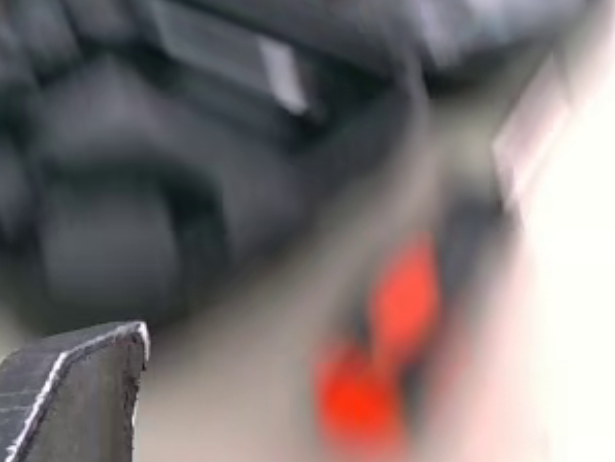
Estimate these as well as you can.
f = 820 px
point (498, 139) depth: 0.251 m
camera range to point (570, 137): 0.252 m
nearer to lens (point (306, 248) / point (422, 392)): point (422, 392)
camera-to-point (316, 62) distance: 0.254 m
